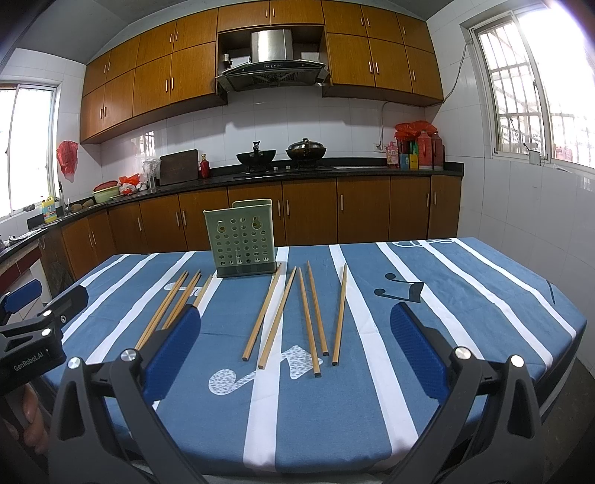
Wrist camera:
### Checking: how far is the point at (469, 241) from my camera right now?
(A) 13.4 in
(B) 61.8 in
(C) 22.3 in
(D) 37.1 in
(C) 22.3 in

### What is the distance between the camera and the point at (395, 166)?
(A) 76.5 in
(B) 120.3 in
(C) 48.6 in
(A) 76.5 in

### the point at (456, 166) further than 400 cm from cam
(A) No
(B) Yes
(A) No

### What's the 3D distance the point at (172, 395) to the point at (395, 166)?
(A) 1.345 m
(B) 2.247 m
(B) 2.247 m

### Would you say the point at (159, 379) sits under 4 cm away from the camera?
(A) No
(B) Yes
(A) No

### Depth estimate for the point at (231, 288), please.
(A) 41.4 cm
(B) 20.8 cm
(A) 41.4 cm

